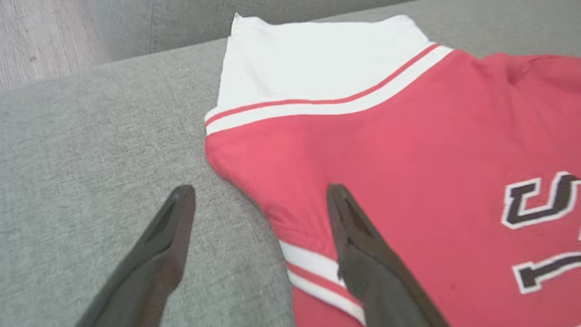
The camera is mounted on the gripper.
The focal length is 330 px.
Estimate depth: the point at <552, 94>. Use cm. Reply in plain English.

Maybe 23.8 centimeters.

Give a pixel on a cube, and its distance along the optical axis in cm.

I can't find the cube in this picture.

